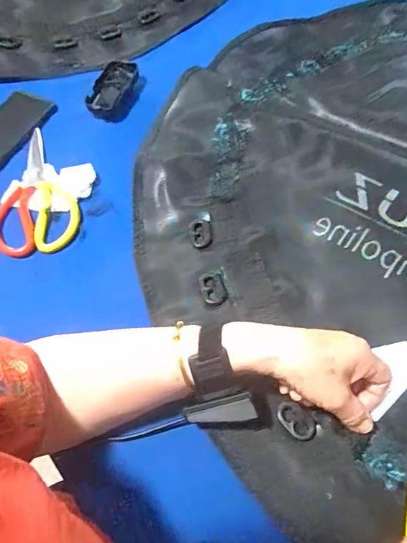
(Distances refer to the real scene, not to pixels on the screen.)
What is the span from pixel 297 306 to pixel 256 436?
0.146m

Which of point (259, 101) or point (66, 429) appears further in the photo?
point (259, 101)

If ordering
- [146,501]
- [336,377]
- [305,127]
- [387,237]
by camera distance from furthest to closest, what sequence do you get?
[305,127] → [387,237] → [146,501] → [336,377]

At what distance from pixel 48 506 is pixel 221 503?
18.2cm

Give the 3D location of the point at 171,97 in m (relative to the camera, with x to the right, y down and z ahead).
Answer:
(-0.048, -0.261, 0.647)

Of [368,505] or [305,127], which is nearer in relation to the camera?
[368,505]

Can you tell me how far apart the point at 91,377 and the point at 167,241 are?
0.203 meters

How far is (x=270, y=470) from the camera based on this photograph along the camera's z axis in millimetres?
391

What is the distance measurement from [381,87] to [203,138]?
0.290m

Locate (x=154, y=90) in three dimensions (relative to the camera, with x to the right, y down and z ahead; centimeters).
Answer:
(-7.6, -28.3, 67.6)

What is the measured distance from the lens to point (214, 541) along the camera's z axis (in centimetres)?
36.5

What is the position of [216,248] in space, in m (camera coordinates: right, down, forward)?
(0.016, -0.027, 0.513)

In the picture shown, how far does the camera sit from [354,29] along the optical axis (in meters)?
0.714

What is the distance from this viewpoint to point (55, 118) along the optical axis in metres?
0.654

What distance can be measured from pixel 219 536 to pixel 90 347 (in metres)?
0.205

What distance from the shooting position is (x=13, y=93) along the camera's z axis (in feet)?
2.263

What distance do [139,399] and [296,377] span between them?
141 mm

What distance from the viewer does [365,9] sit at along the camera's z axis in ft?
2.415

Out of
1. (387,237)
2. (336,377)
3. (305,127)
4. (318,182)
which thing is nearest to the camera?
(336,377)

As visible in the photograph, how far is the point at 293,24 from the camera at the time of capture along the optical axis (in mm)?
716

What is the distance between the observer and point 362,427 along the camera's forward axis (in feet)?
1.250

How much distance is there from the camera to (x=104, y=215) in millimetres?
556

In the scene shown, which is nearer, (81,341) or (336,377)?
(336,377)
